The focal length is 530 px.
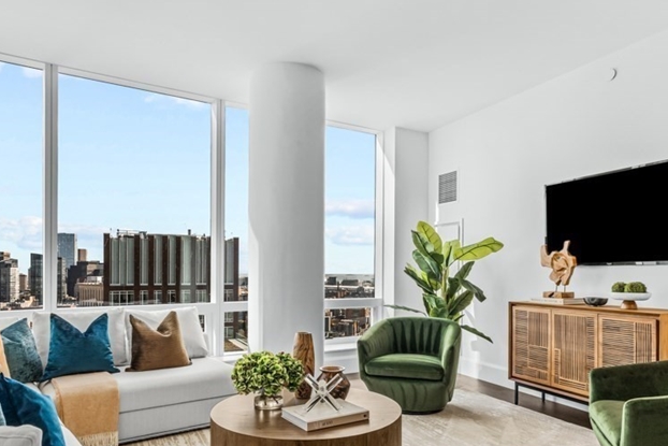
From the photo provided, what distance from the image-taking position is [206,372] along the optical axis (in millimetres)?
3696

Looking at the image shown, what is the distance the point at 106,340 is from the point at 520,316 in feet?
10.8

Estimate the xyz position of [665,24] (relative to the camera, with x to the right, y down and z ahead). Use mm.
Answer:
(2322, -1379, 3792)

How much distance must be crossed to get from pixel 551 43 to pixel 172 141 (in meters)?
3.42

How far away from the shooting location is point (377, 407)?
2.73 metres

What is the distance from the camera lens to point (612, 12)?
143 inches

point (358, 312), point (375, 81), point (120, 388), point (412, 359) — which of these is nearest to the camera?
point (120, 388)

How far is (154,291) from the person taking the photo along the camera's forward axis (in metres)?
4.92

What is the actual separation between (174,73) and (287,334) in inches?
98.3

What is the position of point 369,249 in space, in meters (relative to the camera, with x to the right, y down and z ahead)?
(0.44, 0.34, 6.33)

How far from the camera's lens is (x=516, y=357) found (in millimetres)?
4388

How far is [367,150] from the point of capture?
6.42m

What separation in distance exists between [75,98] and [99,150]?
48 cm

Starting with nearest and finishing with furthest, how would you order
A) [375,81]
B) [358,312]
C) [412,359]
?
[412,359] → [375,81] → [358,312]

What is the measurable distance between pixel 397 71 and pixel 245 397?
3062 mm

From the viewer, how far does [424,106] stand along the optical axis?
5.58m

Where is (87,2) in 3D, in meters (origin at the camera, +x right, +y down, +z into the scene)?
(-1.62, -1.44, 3.62)

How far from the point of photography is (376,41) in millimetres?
4143

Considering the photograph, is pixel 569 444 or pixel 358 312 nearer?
pixel 569 444

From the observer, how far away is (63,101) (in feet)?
15.4

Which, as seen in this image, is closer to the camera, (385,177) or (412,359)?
(412,359)

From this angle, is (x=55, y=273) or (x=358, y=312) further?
(x=358, y=312)

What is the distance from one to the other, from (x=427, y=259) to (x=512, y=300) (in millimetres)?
888
